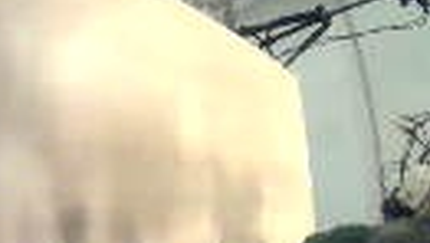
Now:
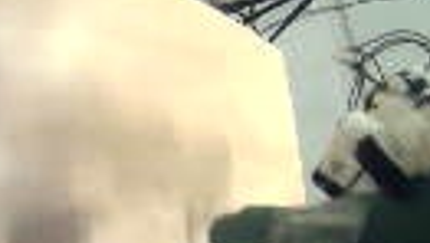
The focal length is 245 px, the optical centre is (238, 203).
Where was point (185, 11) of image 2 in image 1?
[205, 32]
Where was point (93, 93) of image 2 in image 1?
[121, 108]
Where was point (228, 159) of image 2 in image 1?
[243, 179]
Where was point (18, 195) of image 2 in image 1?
[42, 201]
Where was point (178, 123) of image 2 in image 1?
[199, 142]
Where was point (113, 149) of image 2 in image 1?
[137, 163]
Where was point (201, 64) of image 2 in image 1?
[222, 85]
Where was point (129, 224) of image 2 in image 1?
[148, 238]
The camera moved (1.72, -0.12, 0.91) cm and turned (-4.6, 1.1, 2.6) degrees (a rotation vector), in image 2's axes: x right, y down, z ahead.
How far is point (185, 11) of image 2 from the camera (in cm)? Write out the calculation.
In image 1: (205, 32)
Lens distortion: too large to triangulate
Depth by eye ≈ 38.4 cm
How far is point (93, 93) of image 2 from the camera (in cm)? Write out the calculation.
In image 1: (121, 108)
Lens distortion: too large to triangulate
Depth by eye ≈ 25.6 cm
